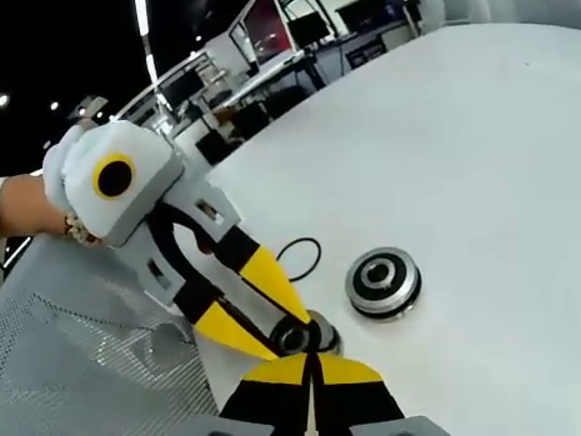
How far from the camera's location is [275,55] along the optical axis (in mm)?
678

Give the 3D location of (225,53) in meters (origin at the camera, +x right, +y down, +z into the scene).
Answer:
(-1.157, -2.783, 3.762)

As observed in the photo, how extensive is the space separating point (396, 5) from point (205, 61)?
328.8cm

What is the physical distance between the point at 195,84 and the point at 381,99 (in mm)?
3016

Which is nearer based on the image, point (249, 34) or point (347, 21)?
point (249, 34)

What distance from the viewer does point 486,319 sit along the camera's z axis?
96mm

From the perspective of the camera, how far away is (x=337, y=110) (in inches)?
16.31

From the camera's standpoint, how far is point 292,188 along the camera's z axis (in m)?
0.296

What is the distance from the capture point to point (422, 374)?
0.097 m

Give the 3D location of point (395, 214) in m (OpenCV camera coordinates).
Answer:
(0.076, -0.003, 0.182)

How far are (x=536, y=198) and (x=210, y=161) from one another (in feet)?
11.026

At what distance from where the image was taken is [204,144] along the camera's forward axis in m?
3.079

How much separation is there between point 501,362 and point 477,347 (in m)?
0.015

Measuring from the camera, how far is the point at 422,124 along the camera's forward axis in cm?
24.8

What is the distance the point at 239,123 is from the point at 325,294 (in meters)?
3.055

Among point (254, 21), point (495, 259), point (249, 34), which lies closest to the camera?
point (495, 259)

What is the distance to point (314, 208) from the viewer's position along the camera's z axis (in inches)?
9.64

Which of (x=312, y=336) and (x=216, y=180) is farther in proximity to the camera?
(x=216, y=180)

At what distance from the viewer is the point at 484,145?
17.4 centimetres

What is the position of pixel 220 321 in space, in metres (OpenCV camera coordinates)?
(-0.037, 0.054, 0.128)

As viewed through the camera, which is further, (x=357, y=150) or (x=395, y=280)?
(x=357, y=150)

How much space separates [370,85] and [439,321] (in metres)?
0.454

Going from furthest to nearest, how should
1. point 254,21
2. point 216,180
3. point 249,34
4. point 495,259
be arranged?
point 249,34
point 254,21
point 216,180
point 495,259
